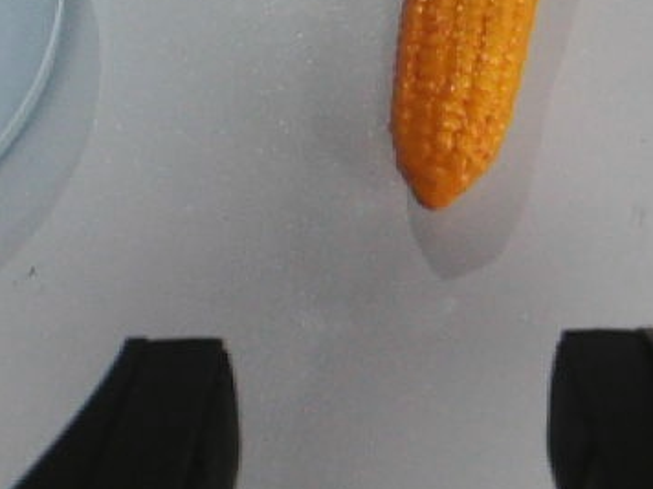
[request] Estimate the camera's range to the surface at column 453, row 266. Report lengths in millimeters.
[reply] The camera is 293 millimeters from the surface at column 453, row 266.
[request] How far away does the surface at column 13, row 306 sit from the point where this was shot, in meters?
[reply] Approximately 0.304 meters.
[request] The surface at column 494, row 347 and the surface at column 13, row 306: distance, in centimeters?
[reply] roughly 15.6 centimeters
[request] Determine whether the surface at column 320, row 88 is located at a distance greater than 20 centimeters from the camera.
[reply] yes
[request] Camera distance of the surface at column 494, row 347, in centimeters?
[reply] About 28.7 centimeters.
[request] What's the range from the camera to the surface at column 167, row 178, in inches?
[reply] It's about 12.2 inches away.
